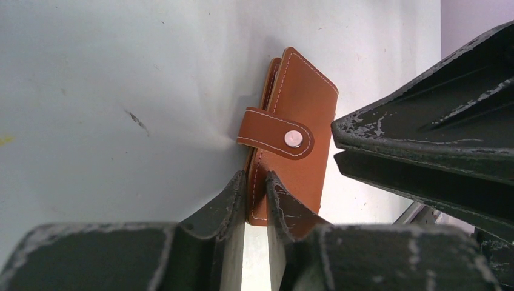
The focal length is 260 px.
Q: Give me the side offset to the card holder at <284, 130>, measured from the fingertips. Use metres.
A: 0.016 metres right
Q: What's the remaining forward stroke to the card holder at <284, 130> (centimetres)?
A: ~1.5 centimetres
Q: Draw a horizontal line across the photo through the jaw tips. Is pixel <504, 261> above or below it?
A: below
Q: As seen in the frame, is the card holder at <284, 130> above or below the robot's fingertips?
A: above
